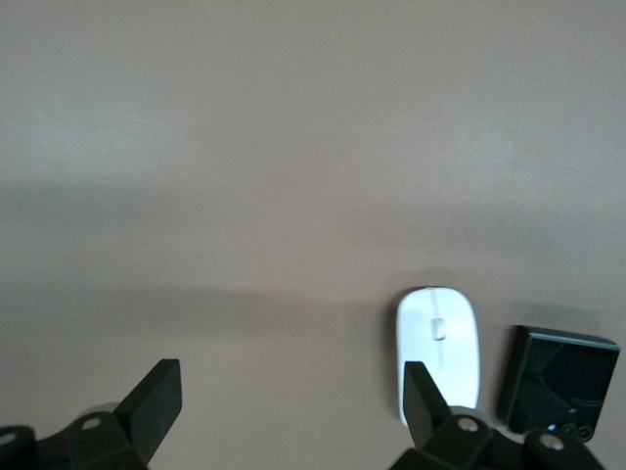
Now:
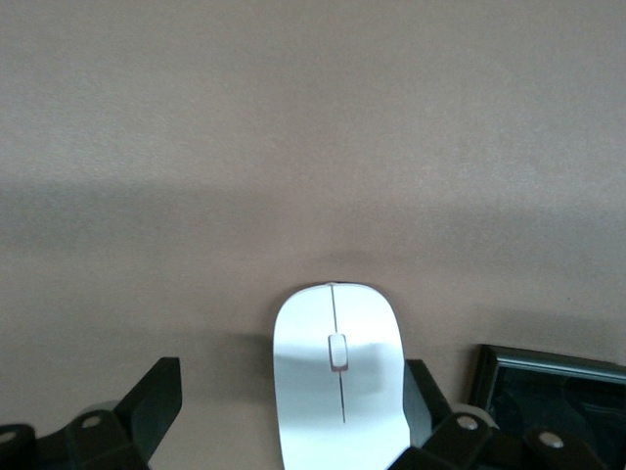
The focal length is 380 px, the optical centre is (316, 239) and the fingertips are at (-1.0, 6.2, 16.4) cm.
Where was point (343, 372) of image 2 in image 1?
[440, 341]
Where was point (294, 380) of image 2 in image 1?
[410, 346]
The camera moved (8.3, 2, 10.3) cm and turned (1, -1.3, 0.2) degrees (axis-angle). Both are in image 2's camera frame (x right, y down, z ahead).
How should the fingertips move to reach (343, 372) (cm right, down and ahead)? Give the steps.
Match in image 1: (440, 341)
Lens distortion: small
Without the rotation = (440, 341) rotated by (-1, 1.3, -0.2) degrees = (451, 349)
Parallax in x = 451 − 343 = 108 px
Pixels from centre = 451 − 316 = 135 px
Depth = (focal length × move right − pixels from centre × move ahead) / parallax = (380 × 8.3 − 135 × 10.3) / 108 = (3154 − 1390.5) / 108 = 1763.5 / 108 = 16.3 cm
Right of the camera = (x − centre x) × depth / focal length = (343 − 316) × 16.3 / 380 = 1.2 cm
Down from the camera = (y − centre y) × depth / focal length = (372 − 239) × 16.3 / 380 = 5.7 cm
From the fingertips = (right, down, depth) − fingertips = (1.2, 5.7, 16.3) − (-1.0, 6.2, 16.4) = (2.2, -0.5, -0.1) cm
If I closed now, would that point be between the fingertips? maybe
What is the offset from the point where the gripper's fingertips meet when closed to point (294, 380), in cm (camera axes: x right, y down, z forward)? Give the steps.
Match in image 1: (410, 346)
Lens distortion: small
Without the rotation = (410, 346) rotated by (-1, 1.3, -0.2) degrees = (420, 354)
Parallax in x = 420 − 294 = 126 px
Pixels from centre = 420 − 316 = 104 px
Depth = (focal length × move right − pixels from centre × move ahead) / parallax = (380 × 8.3 − 104 × 10.3) / 126 = (3154 − 1071.2) / 126 = 2082.8 / 126 = 16.5 cm
Right of the camera = (x − centre x) × depth / focal length = (294 − 316) × 16.5 / 380 = -1.0 cm
Down from the camera = (y − centre y) × depth / focal length = (380 − 239) × 16.5 / 380 = 6.1 cm
From the fingertips = (right, down, depth) − fingertips = (-1.0, 6.1, 16.5) − (-1.0, 6.2, 16.4) = (0.0, -0.1, 0.1) cm
If I closed now, would that point be between the fingertips? yes
